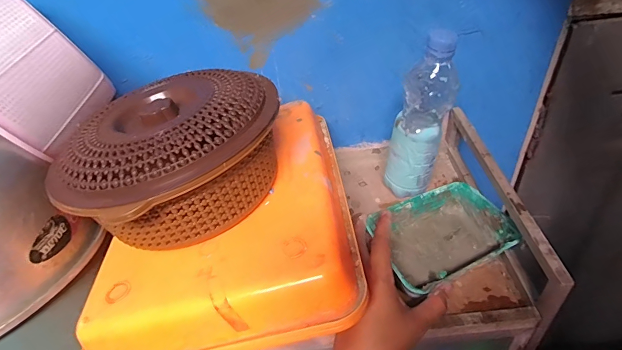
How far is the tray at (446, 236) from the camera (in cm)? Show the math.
Endpoints: (396, 285), (510, 218)
Physical size ≈ 16.2 cm
Size in pixels = √((510 − 396)² + (285 − 218)²) = 132 px
Focal length ≈ 390 px
Distance = focal length × physical size ÷ size in pixels = 390 × 16.2 ÷ 132 = 47.9 cm
